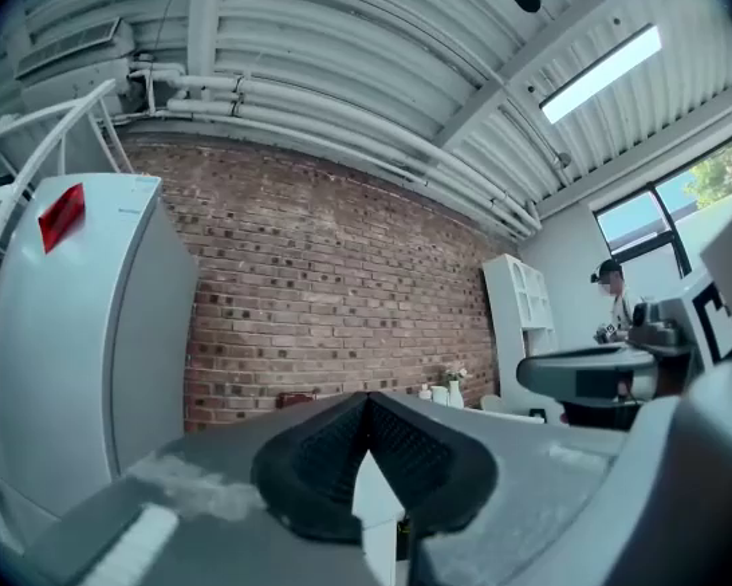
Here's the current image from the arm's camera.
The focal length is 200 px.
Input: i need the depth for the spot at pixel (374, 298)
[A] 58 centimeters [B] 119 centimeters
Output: B
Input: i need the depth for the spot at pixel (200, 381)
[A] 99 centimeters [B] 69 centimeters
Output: B
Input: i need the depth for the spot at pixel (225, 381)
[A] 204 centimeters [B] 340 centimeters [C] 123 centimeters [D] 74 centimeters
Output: D
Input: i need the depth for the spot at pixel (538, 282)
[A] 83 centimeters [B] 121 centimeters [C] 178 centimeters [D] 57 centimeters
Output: C
